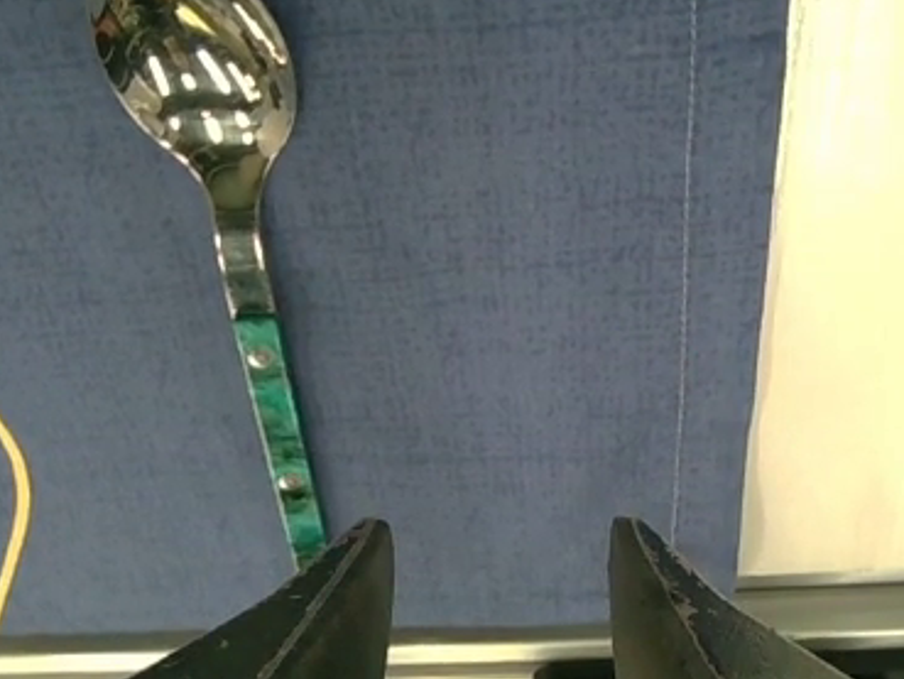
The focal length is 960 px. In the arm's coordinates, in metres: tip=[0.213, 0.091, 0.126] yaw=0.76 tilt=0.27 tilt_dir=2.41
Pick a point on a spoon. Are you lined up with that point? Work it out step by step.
Spoon: at (192, 47)
Spot straight below the gripper: (513, 224)
Gap right in the picture ≈ -0.066 m
Gap up in the picture ≈ 0.048 m
Picture right, in the arm's axes = (cos(yaw), sin(yaw)) = (cos(0.76), sin(0.76)) = (0.725, 0.689)
Picture up, in the arm's axes = (-sin(yaw), cos(yaw)) = (-0.689, 0.725)
Move = gap right * picture right + gap up * picture up = -0.066 * (0.725, 0.689) + 0.048 * (-0.689, 0.725) = (-0.081, -0.011) m
Target = tip + move = (0.213, 0.091) + (-0.081, -0.011) = (0.132, 0.080) m
Distance to move = sqrt((-0.081)^2 + (-0.011)^2) = 0.082 m
Lined up (within 0.02 m)? 0.082 >= 0.02, so no
